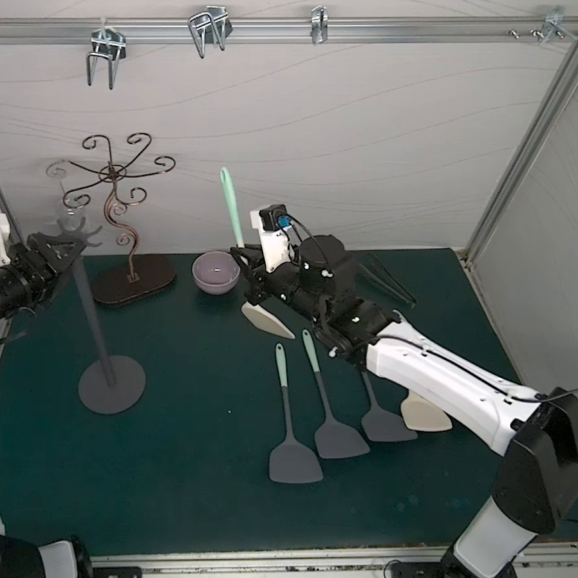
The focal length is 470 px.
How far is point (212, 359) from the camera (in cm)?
103.4
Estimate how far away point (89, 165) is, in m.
0.971
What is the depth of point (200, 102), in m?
0.932
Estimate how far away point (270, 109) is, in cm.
95.9
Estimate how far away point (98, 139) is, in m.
1.012
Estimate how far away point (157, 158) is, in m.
0.935
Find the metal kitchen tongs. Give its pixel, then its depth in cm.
(412, 300), 114.3 cm
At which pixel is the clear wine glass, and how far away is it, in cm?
(57, 169), 93.7 cm
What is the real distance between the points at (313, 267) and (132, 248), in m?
0.609
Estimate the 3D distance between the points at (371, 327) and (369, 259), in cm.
66.0
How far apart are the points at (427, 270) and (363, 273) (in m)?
0.171
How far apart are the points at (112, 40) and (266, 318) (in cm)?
53.9
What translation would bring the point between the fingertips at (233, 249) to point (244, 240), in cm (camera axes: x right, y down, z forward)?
1.7, -1.3, -1.7
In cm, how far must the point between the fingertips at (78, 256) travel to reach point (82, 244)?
3.9
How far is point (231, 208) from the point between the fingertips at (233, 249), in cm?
7.2
